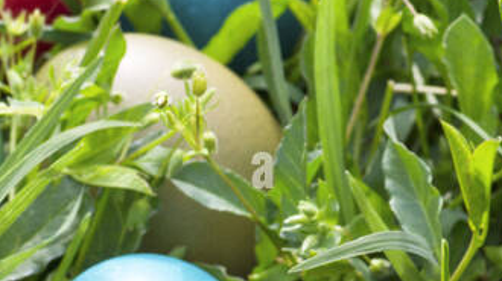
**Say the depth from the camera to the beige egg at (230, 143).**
50.3 centimeters.

